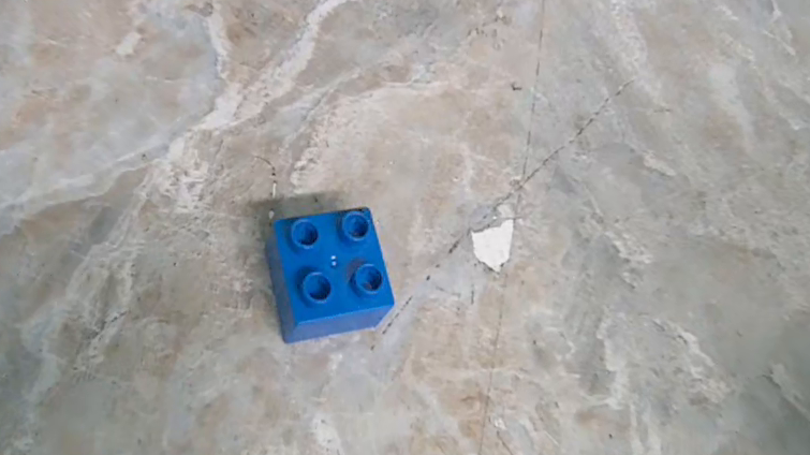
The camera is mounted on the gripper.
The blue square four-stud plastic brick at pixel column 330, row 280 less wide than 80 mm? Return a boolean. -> True
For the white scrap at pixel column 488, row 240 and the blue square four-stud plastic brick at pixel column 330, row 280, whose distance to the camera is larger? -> The white scrap, by depth.
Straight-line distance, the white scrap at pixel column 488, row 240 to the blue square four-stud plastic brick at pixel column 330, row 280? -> That's roughly 7.1 cm.
